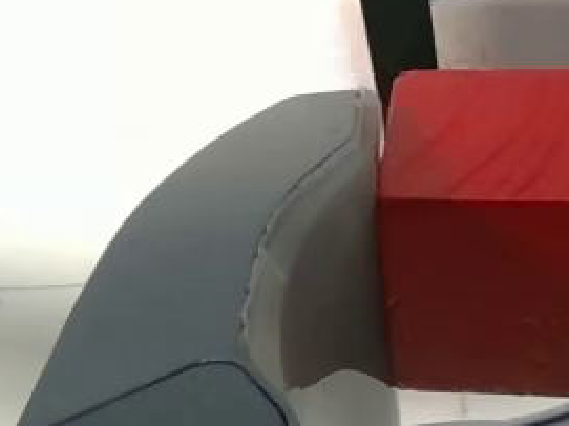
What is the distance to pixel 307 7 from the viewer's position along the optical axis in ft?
0.71

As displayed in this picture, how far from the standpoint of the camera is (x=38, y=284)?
30.0 cm

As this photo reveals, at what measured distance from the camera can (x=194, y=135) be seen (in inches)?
9.78

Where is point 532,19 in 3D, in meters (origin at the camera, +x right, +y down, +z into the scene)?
(0.065, -0.050, 0.206)

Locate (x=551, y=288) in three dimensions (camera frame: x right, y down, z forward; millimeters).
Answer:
(37, 10, 111)

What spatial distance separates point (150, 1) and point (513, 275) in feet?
0.48

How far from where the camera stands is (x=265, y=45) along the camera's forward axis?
225mm

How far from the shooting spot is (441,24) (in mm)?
212

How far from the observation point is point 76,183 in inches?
10.56

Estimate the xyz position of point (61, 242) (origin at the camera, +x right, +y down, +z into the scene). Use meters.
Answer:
(-0.074, 0.010, 0.286)

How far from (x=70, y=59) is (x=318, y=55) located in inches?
2.82

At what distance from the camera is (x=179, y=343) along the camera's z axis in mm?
80

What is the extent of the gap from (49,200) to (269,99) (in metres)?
0.09

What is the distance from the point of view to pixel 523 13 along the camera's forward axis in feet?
0.67

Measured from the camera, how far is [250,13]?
0.22 m
